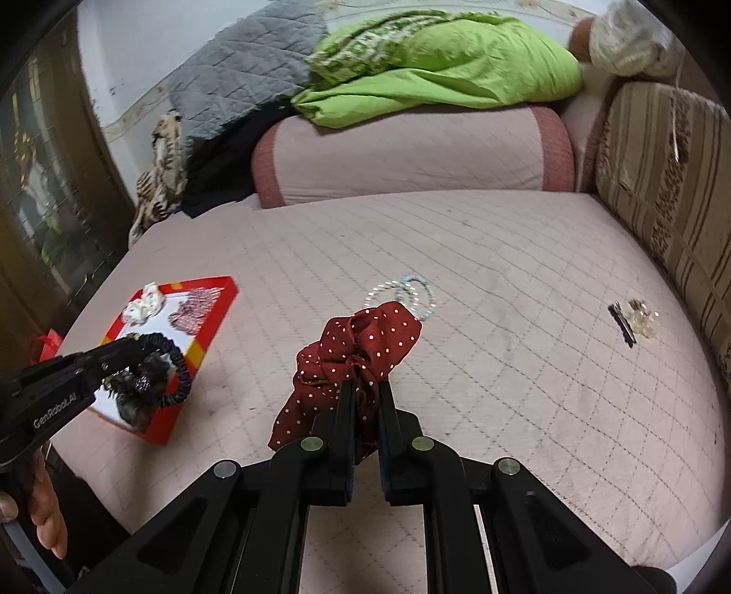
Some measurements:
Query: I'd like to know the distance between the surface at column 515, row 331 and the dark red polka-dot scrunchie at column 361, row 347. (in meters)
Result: approximately 0.221 m
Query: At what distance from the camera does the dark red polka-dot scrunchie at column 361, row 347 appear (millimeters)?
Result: approximately 116 mm
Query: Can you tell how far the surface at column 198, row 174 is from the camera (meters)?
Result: approximately 0.681 m
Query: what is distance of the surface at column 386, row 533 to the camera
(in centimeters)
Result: approximately 16.1 cm
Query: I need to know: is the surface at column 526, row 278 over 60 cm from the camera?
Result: nope
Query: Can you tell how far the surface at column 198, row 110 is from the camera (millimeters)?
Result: approximately 569 mm
